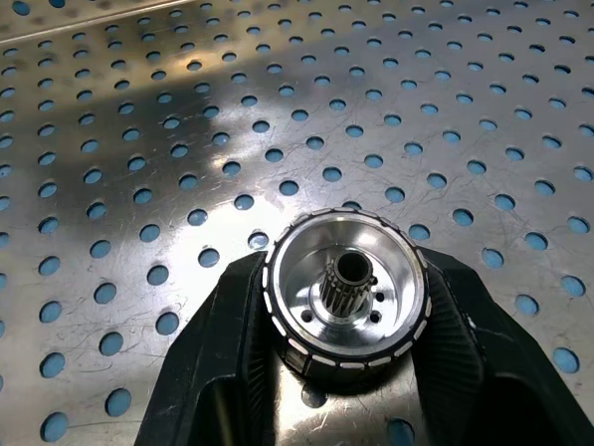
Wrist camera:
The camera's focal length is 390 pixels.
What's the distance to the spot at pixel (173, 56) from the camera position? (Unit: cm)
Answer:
17.6 cm
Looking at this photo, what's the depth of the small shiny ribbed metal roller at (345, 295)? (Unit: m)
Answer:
0.080 m
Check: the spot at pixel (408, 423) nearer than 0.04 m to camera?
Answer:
no
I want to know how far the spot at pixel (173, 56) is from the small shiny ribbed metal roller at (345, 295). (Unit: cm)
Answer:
14.7 cm
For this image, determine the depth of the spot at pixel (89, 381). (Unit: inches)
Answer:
3.8 in
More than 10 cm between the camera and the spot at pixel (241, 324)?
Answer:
no
